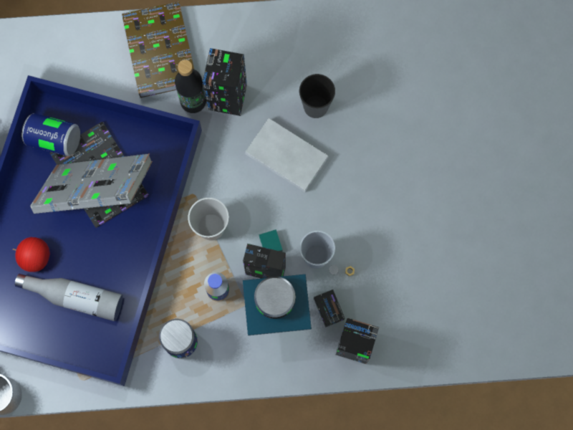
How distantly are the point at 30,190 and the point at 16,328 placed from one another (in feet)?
1.02

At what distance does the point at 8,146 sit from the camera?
102.49 inches

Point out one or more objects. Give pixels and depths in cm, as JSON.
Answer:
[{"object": "book", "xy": [156, 46], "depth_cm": 269.9}]

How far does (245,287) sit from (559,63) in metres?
0.91

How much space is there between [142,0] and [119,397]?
1.54 meters

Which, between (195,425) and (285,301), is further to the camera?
(195,425)

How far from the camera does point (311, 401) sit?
11.185 feet

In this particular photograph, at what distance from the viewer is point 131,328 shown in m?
2.52

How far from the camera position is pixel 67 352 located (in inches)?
101.47

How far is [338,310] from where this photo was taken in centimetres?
257.0

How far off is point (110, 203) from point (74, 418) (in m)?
1.13

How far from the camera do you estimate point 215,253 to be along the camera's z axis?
2.63 m

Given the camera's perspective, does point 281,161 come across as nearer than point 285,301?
No

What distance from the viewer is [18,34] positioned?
2.74 m

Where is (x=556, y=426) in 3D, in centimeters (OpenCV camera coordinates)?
(77.6, 60.9, 339.5)

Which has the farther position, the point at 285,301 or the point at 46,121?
the point at 46,121

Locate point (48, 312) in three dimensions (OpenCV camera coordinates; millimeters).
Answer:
(-524, 213, 2597)

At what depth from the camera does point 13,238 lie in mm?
2632
